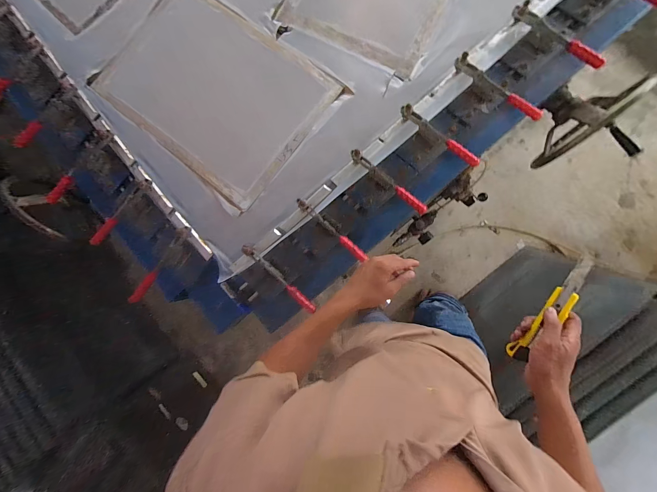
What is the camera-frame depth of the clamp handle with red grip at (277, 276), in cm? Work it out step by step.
Edges: (244, 245), (314, 311)
Real size parallel to the image plane ≈ 22.4 cm
Apparent size = √((314 − 244)² + (311 − 245)²) = 96 px
Focal length ≈ 280 px
Distance from the camera = focal length × real size / apparent size = 280 × 22.4 / 96 = 65.3 cm
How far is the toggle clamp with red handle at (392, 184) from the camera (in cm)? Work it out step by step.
Edges: (350, 152), (425, 213)
Real size parallel to the image plane ≈ 21.9 cm
Apparent size = √((425 − 350)² + (213 − 152)²) = 97 px
Distance from the camera = focal length × real size / apparent size = 280 × 21.9 / 97 = 63.2 cm
